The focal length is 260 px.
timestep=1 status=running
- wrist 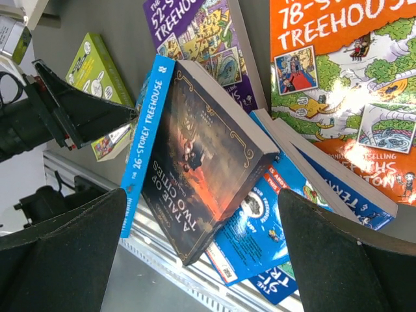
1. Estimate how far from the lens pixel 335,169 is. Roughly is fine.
0.23m.
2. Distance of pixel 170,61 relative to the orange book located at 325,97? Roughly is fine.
0.16m.
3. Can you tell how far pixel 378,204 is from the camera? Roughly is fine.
0.21m.
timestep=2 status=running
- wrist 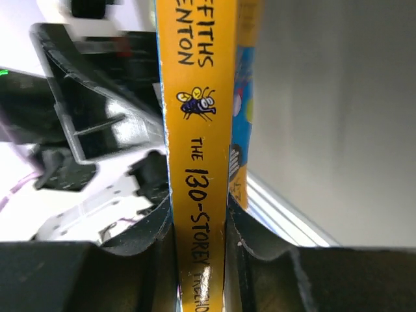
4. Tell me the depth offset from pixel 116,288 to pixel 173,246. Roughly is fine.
0.05m.
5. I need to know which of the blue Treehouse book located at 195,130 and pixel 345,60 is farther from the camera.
Pixel 345,60.
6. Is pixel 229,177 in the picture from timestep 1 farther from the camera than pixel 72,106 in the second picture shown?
Yes.
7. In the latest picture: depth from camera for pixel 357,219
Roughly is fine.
0.23m.
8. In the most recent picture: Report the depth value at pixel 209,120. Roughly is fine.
0.08m.
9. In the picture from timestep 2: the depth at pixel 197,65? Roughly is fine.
0.07m.
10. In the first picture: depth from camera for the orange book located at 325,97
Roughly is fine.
0.24m.
